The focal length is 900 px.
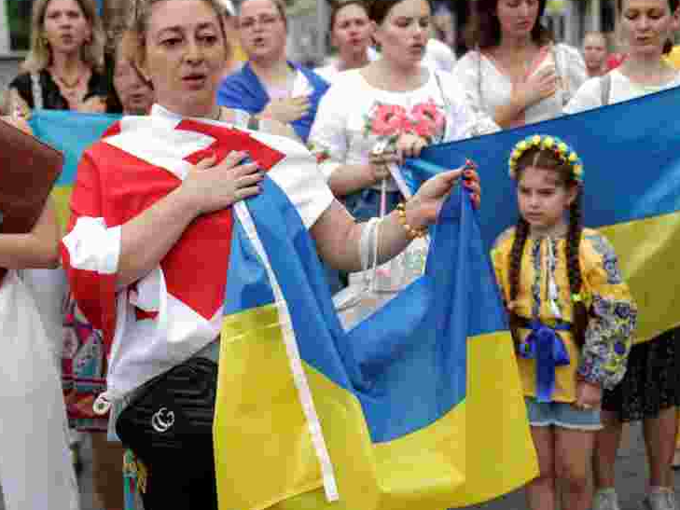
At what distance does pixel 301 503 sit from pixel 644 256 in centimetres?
214

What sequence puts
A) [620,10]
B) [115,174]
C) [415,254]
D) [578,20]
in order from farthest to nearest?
[578,20] > [620,10] > [415,254] > [115,174]

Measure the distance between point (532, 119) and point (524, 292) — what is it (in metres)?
1.08

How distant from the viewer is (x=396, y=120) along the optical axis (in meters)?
3.54

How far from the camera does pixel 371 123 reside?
3.57m

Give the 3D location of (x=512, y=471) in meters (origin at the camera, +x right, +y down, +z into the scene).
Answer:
(0.51, 0.64, 2.65)

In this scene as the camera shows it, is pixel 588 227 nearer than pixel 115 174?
No

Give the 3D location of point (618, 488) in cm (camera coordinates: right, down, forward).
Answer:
(126, 106, 412)

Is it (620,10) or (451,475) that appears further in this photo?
(620,10)

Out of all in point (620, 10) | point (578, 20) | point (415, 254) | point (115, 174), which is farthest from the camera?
point (578, 20)

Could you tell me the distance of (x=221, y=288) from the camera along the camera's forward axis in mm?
2126

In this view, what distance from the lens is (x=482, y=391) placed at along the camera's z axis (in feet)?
8.87

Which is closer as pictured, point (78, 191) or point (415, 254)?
point (78, 191)

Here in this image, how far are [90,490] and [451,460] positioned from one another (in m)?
2.48

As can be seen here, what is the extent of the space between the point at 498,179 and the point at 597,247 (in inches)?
20.8

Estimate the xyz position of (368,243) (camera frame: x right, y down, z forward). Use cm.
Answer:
(8, -3, 239)

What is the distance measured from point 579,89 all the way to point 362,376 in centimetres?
218

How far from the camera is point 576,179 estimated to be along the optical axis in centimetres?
324

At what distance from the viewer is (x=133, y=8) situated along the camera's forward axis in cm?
234

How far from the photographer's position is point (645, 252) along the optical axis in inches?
145

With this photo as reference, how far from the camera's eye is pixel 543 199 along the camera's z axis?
3.22m

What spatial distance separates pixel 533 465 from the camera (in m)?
2.68

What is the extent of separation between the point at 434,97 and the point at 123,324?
189 centimetres
